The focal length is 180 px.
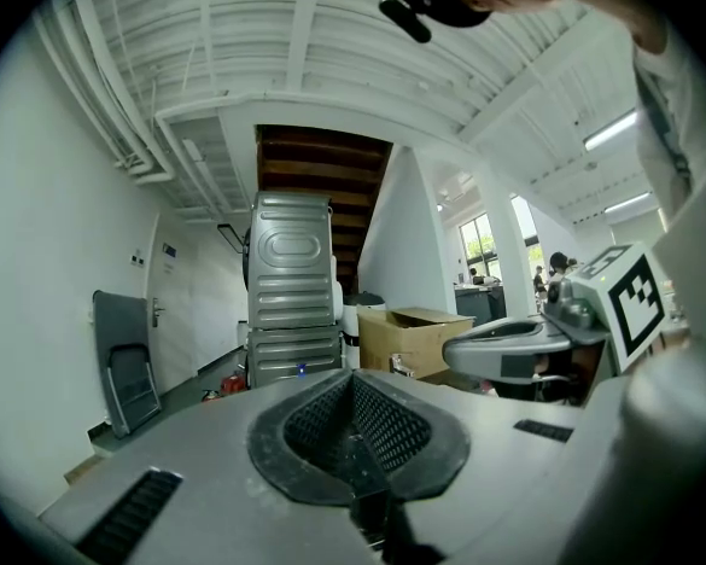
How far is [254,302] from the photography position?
86.9 cm

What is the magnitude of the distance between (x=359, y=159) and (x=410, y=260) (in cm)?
108.4

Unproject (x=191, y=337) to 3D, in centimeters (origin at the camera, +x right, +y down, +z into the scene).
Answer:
(-236.0, 80.5, 206.6)

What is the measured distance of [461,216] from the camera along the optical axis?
223.95 inches

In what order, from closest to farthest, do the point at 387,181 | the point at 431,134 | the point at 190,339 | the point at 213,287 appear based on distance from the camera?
the point at 431,134, the point at 387,181, the point at 190,339, the point at 213,287

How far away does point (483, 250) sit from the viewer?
5.377m

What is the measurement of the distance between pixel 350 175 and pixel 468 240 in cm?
602.9

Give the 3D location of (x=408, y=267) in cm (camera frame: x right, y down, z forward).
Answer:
(49.8, -13.6, 159.7)

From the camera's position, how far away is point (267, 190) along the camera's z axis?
1.571 m

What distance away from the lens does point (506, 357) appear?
0.349 ft

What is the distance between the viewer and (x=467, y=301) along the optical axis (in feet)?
4.537

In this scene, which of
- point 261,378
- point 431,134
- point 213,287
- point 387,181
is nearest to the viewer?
point 261,378

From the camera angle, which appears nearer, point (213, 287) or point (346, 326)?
point (346, 326)

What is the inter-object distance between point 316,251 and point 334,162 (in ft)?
3.709

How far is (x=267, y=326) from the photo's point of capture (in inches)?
34.37

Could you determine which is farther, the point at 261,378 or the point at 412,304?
the point at 412,304

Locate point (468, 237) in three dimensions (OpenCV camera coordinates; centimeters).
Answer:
(421.2, -164.7, 592.7)

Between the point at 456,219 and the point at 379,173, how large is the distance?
18.103 ft

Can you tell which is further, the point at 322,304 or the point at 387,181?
the point at 387,181

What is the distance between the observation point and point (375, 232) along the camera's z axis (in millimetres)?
2150

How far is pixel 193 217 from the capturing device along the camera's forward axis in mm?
1950

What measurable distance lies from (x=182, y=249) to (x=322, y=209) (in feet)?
7.641

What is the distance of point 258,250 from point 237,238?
7.310ft
